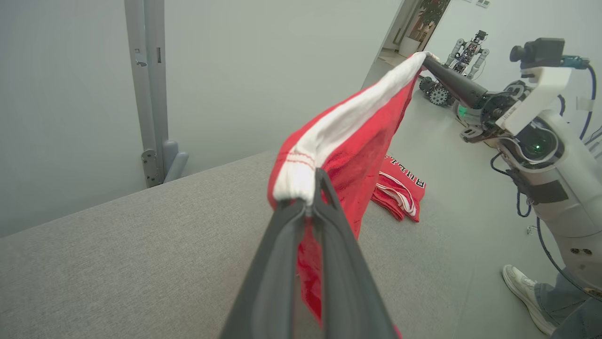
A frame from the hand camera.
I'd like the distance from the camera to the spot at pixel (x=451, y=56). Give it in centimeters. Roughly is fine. 280 centimeters.
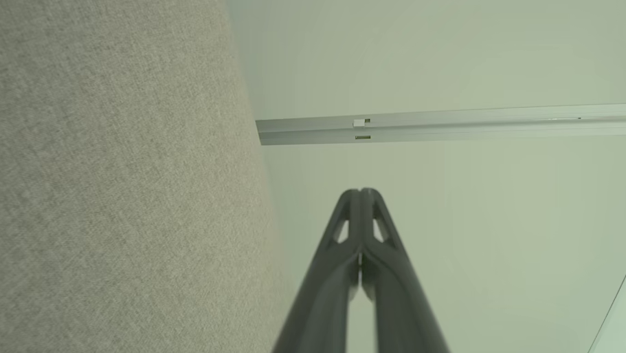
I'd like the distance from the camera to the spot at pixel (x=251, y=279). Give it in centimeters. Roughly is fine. 36 centimeters.
